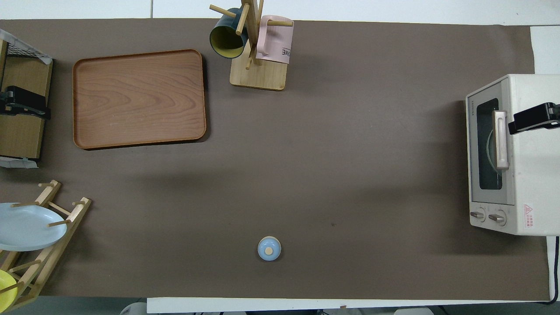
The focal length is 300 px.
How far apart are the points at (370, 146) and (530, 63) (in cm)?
53.7
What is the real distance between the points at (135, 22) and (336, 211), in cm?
80.5
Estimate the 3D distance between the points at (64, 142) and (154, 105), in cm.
27.6
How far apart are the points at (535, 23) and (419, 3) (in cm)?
34.8
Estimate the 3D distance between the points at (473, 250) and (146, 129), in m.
0.978
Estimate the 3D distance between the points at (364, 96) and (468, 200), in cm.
40.8
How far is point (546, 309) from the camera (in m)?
1.560
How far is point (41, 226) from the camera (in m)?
0.753
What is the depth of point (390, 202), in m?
0.842
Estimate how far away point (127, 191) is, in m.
0.840
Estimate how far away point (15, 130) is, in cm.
84.3
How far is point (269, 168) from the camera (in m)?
0.850
